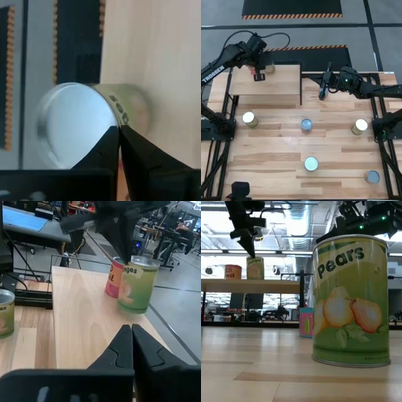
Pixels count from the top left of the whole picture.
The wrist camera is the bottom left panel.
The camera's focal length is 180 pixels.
Whats the length of the green can at pixel [138, 283]
Report lengths in centimeters. 10.5 cm
Distance of the green can at pixel [138, 283] from the lens, in centimeters? 34.2 cm
What's the actual width across the green can at pixel [138, 283], in centimeters? 6.4 cm
